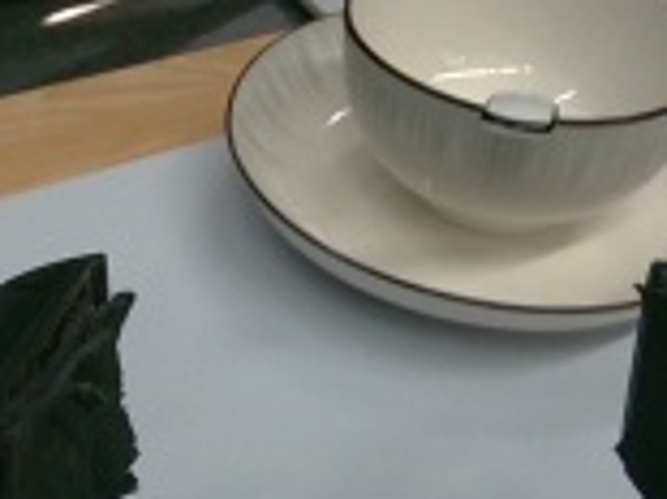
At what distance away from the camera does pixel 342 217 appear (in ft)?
1.034

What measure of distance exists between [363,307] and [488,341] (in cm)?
4.0

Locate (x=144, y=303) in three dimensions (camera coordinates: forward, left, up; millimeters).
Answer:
(290, 59, -17)

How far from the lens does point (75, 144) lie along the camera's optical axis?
1.262ft

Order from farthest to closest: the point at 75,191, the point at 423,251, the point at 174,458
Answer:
the point at 75,191 → the point at 423,251 → the point at 174,458

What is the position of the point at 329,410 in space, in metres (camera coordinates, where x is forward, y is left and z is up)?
(0.263, 0.001, -0.046)

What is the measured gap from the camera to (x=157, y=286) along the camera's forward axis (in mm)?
296

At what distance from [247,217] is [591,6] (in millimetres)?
139

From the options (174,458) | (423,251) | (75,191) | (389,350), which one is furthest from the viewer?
(75,191)

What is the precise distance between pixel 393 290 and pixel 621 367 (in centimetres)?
7.7

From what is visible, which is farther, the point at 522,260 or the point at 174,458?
the point at 522,260

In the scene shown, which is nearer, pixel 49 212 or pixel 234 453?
pixel 234 453

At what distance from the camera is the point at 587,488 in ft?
0.818

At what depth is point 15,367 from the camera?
7.7cm

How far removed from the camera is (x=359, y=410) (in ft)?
0.865

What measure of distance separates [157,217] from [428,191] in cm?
9.7

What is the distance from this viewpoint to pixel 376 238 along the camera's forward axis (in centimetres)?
30.8

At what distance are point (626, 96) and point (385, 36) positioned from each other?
0.084 metres

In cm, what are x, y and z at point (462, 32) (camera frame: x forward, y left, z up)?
(33.7, -4.5, 7.6)

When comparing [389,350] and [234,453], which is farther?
[389,350]

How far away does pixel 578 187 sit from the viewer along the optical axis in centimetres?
27.0

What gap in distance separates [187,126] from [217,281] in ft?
0.402

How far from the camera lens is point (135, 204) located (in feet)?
1.072
